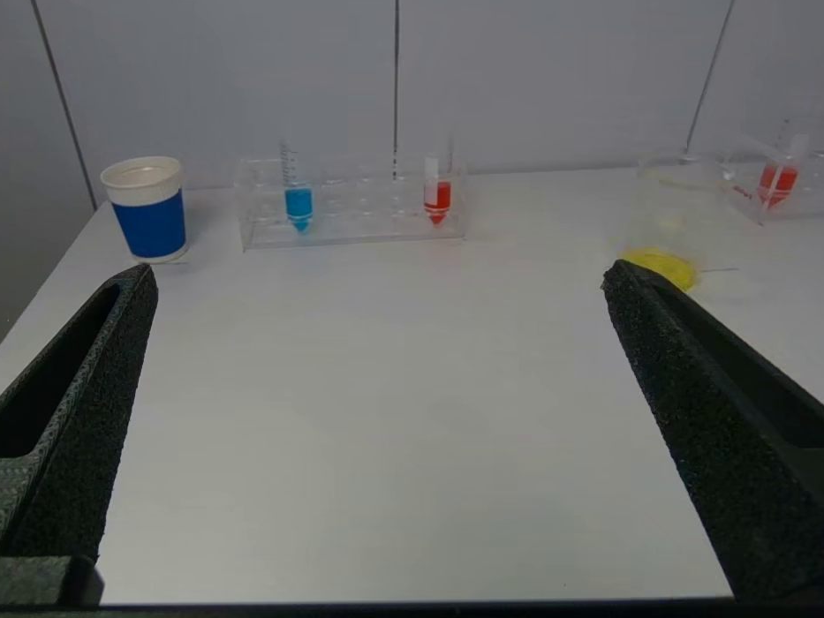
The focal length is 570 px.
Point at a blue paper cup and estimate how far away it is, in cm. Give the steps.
Position in the image: (141, 179)
Endpoints: (116, 212), (182, 207)
Size in the image = sqrt((182 - 116)**2 + (212 - 207)**2) = 66 px
Real size ~ 6.5 cm
Depth = focal length * real size / size in the image = 570 * 6.5 / 66 = 56.1 cm
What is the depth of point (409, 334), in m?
0.49
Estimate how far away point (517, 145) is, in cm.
75.8
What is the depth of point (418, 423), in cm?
40.2
